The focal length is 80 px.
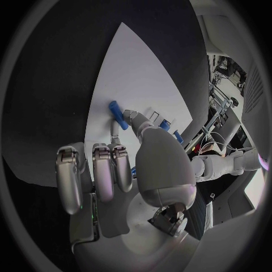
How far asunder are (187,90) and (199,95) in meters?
0.105

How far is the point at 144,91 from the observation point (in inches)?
4.97

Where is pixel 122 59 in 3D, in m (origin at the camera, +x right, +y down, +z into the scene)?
(-0.016, -0.082, 0.081)

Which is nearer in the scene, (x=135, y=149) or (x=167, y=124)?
(x=167, y=124)

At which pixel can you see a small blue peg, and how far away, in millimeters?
(118, 114), 123 millimeters

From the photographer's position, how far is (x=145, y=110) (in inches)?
6.10

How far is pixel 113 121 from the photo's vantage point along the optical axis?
0.441 ft

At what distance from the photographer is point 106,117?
0.127m

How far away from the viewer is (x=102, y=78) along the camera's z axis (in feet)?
0.284

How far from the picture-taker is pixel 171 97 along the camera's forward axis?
6.35 inches

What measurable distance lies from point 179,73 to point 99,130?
19.3 cm

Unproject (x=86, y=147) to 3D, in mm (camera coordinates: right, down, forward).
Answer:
(-103, 21, 147)

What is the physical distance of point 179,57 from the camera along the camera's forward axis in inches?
4.07

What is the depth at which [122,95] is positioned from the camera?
0.115 m

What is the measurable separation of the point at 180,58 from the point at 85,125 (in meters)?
0.211

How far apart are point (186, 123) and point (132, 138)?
10.59 inches

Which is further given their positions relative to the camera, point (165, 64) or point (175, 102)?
point (175, 102)

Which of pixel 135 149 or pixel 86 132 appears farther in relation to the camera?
pixel 135 149
